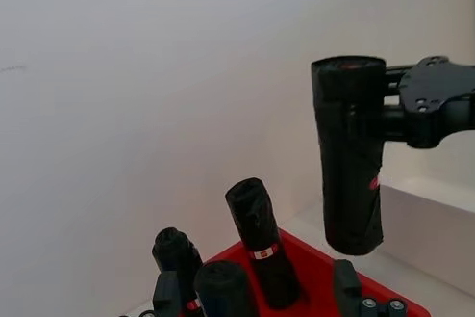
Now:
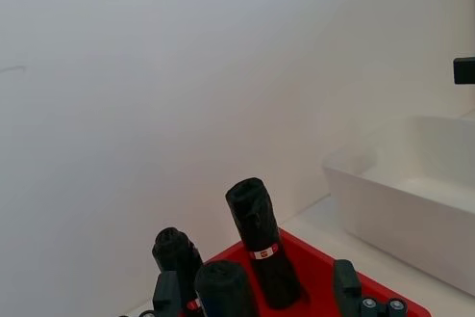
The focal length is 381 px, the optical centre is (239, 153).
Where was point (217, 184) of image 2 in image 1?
[217, 184]
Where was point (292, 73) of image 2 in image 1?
[292, 73]
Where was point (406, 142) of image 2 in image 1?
hidden
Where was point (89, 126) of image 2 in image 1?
[89, 126]
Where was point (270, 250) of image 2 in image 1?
[270, 250]
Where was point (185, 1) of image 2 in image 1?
[184, 1]
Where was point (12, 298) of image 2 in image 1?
[12, 298]
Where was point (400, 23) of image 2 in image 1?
[400, 23]
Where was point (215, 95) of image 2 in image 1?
[215, 95]
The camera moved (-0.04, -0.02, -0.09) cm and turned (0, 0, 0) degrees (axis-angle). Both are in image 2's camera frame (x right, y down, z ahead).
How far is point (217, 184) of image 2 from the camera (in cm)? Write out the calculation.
Same point in image 1: (217, 184)
Lens distortion: small
With the camera's turn undone = (217, 184) rotated by (0, 0, 0) degrees = (217, 184)
Parallax in x = 217 - 217 = 0 px, too small to triangulate
Estimated depth: about 56.0 cm
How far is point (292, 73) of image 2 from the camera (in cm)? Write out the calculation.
Same point in image 1: (292, 73)
Lens distortion: small
With the camera's turn undone = (292, 73) rotated by (0, 0, 0) degrees = (292, 73)
Parallax in x = 292 - 292 = 0 px, too small to triangulate
Estimated depth: about 59.0 cm
